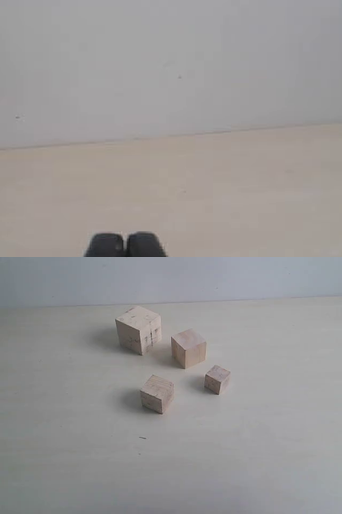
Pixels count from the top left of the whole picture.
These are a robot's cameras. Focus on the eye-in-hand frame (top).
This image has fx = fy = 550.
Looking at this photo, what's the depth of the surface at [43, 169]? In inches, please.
24.7 in
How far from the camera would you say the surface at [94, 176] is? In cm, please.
61.0 cm
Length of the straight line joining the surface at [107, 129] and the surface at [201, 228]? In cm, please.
21.7 cm
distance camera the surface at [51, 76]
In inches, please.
25.3 in
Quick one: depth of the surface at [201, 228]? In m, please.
0.518 m
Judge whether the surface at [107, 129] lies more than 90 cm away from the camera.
no
